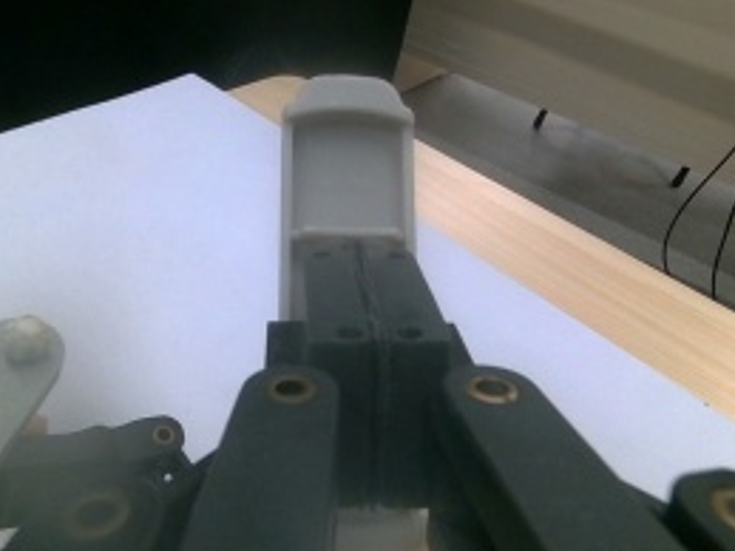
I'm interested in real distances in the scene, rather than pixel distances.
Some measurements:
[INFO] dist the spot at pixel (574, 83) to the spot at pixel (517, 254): 1129mm
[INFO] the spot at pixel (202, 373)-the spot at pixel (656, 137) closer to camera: the spot at pixel (202, 373)
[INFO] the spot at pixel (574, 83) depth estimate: 1378mm
